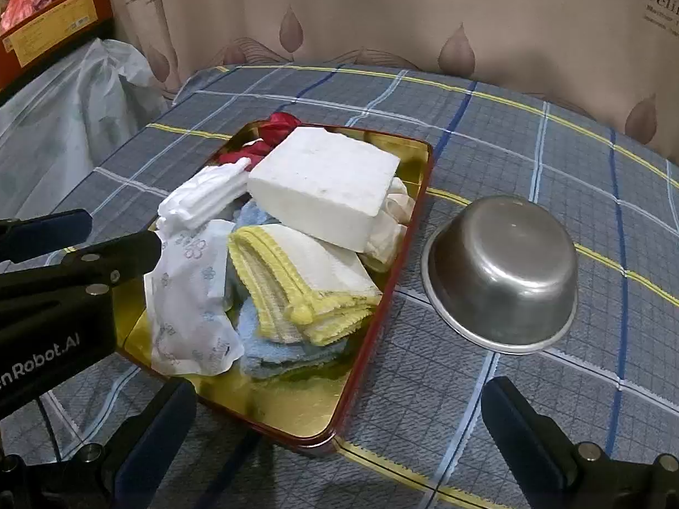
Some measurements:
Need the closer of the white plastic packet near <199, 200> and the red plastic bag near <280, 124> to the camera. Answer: white plastic packet
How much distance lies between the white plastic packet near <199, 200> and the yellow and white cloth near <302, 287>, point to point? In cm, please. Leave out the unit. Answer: 8.5
